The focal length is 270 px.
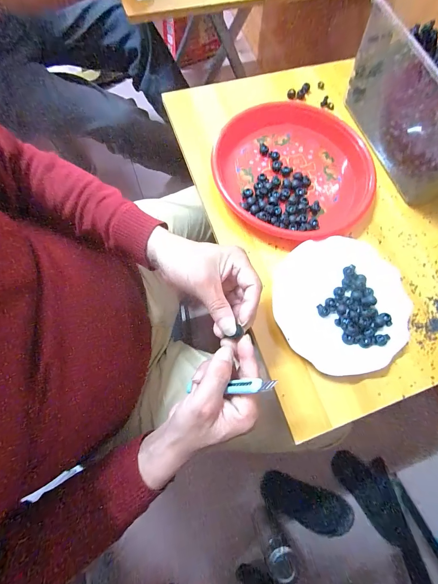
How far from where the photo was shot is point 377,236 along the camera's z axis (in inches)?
16.59

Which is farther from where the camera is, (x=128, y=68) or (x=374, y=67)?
(x=128, y=68)

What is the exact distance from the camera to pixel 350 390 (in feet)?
1.139

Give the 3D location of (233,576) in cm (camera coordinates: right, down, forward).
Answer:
(3.3, 64.4, 60.5)

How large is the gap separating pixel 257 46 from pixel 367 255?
1.370 metres

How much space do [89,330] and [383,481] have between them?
0.829 metres

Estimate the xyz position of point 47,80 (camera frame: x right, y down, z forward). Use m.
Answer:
(-0.395, -0.486, 0.617)

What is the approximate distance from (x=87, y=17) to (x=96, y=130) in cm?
34.2

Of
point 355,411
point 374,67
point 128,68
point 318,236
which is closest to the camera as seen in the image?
point 355,411

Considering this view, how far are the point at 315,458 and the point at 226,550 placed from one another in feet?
1.116

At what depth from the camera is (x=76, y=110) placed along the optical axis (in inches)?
24.64

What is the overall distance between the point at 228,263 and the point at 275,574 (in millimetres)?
706

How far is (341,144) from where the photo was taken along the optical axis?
448 mm

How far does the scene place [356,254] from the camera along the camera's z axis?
0.387m

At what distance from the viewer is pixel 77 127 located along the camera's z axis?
2.093 ft

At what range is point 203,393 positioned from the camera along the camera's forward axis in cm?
24.9

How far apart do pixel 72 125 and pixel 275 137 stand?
1.611ft

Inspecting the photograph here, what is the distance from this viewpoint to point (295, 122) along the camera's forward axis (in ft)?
1.521

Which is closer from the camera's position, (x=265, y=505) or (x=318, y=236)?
(x=318, y=236)

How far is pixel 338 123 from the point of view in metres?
0.446

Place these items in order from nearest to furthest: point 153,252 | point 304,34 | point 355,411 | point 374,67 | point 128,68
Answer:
point 153,252 < point 355,411 < point 374,67 < point 128,68 < point 304,34

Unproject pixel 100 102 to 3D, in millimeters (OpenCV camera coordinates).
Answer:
(-279, -447, 632)

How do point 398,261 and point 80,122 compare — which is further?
point 80,122
